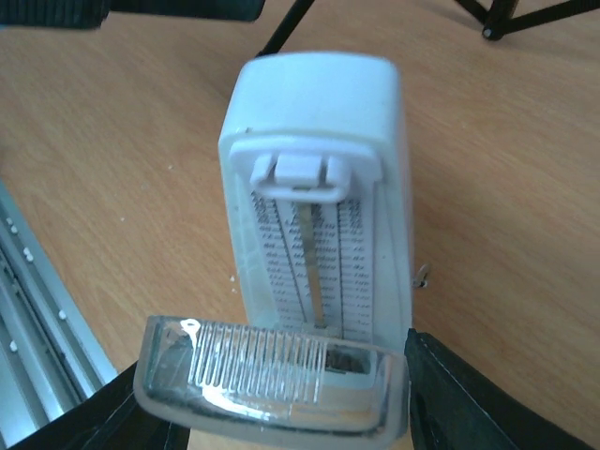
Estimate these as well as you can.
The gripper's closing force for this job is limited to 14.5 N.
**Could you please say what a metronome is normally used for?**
Keeping time when practising music

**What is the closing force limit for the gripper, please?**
14.5 N

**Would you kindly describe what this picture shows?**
A white metronome stands on a wood-grain surface, with a clear ribbed plastic piece in front of it and black gripper parts at the edges of the view.

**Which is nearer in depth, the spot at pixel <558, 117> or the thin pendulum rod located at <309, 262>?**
the thin pendulum rod located at <309, 262>

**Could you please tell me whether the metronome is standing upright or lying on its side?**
Standing upright

